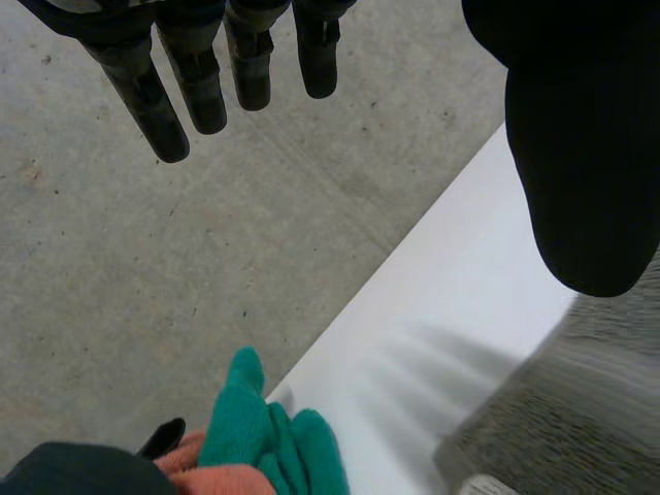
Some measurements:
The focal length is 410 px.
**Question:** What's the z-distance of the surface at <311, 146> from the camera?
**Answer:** That's 569mm.

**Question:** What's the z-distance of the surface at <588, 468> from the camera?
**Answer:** That's 167mm.

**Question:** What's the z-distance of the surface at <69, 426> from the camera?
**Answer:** That's 499mm.

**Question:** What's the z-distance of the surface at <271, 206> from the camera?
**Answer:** That's 557mm.

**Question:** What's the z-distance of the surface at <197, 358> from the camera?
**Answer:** That's 535mm.

